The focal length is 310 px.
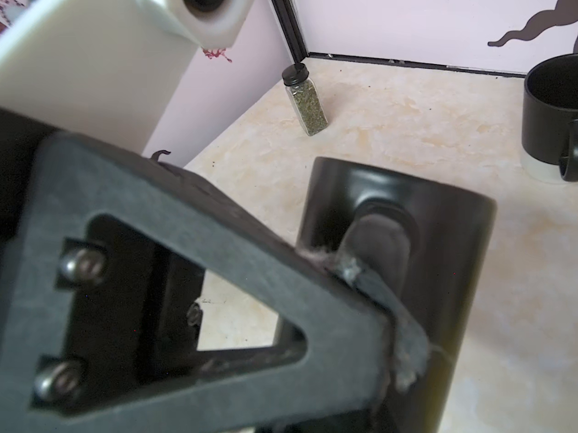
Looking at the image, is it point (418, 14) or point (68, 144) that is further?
point (418, 14)

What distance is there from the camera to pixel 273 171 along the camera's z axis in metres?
0.527

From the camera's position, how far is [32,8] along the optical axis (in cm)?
8.0

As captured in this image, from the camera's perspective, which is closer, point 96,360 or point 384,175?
point 96,360

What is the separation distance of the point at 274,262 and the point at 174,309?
1.90 inches

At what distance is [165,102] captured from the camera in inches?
4.48

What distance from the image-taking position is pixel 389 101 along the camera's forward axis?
0.516 meters

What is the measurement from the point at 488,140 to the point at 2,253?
0.465 metres

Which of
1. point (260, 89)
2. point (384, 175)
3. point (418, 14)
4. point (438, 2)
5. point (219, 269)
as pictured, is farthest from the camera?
point (260, 89)

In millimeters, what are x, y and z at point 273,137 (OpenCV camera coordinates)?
(-27, -141, 588)

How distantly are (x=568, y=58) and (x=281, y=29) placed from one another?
62.6 cm

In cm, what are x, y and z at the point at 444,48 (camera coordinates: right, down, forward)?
(28.7, -29.1, 52.7)

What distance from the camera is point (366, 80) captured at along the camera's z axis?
58.5 cm

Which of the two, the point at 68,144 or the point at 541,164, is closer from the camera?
the point at 68,144

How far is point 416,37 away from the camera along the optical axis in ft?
1.810

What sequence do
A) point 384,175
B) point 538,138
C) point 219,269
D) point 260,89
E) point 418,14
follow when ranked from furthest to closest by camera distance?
1. point 260,89
2. point 418,14
3. point 538,138
4. point 384,175
5. point 219,269

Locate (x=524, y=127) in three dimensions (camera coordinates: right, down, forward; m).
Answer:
(0.256, -0.091, 0.303)

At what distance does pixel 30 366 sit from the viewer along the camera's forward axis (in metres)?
0.066

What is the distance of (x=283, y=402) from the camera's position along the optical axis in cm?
6.0

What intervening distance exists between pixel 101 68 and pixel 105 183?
4.3 cm

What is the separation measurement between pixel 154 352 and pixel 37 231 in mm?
41

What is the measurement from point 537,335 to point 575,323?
32 millimetres

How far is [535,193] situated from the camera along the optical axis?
1.038ft
